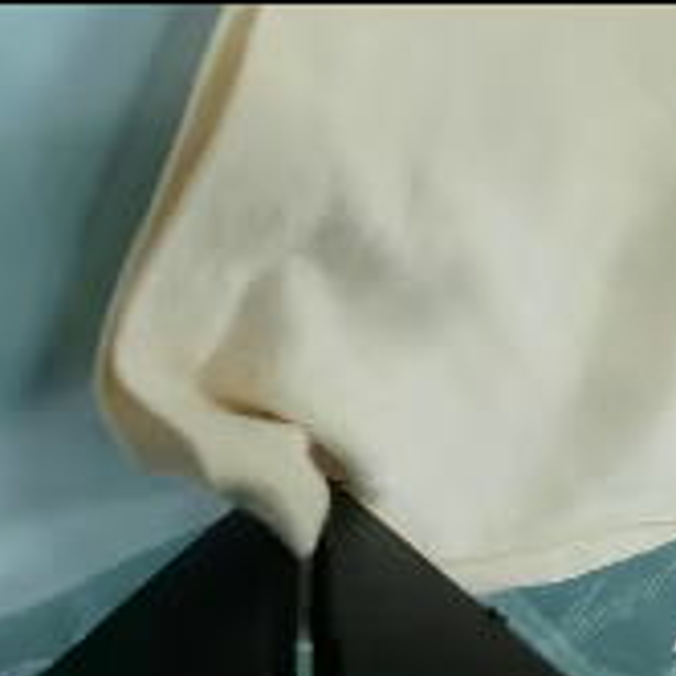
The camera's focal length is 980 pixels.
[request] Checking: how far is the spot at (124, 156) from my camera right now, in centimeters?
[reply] 12.0 cm
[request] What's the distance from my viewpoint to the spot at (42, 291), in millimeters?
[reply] 124 mm
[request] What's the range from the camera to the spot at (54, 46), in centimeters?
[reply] 10.7 cm
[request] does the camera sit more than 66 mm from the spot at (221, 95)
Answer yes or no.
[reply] yes
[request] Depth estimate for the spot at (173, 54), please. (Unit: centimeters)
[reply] 11.6 cm
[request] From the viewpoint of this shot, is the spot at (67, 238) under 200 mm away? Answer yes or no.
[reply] yes
